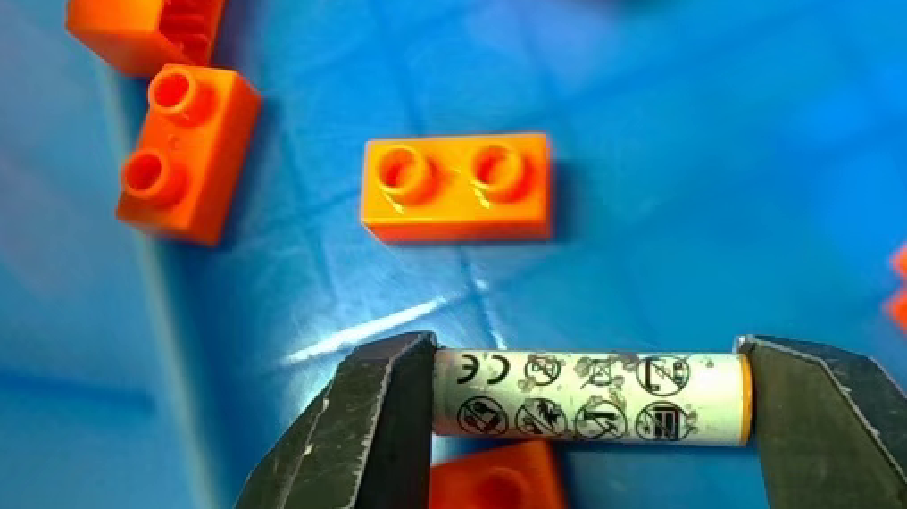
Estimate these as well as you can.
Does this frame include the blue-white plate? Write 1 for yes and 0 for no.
0
